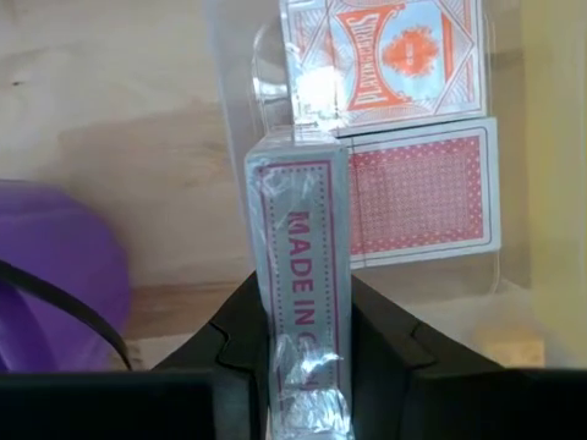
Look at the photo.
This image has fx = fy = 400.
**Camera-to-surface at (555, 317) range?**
0.236 m

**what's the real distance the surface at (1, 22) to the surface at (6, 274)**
0.182 m

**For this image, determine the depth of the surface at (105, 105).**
0.212 m

